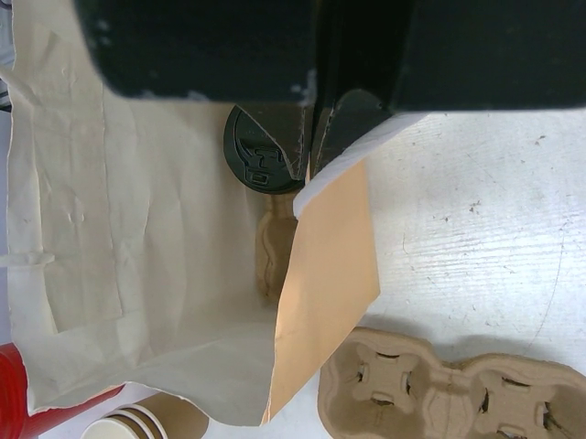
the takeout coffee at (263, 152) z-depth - 28.9 centimeters
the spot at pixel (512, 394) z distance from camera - 30.1 centimeters
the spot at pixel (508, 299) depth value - 31.8 centimeters
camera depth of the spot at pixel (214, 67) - 3.1 centimeters
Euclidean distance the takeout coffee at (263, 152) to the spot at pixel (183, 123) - 6.4 centimeters
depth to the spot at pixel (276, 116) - 8.1 centimeters
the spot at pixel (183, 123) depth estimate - 26.6 centimeters
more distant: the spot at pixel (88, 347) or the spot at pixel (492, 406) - the spot at pixel (492, 406)
